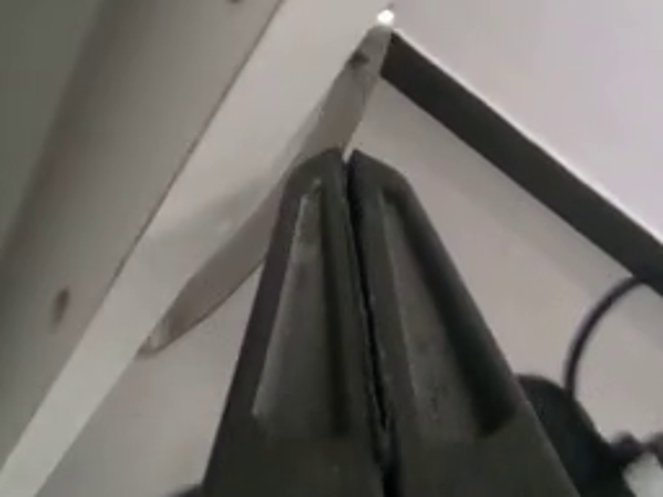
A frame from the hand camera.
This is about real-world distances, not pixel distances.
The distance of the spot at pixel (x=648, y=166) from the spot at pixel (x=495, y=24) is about 1 ft.
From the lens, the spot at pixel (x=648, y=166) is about 5 ft away.
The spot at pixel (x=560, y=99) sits 5 ft from the camera.
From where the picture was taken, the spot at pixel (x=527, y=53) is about 5 ft away.
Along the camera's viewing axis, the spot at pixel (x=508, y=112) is 5 ft out.
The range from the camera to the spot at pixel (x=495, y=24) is 4 ft.
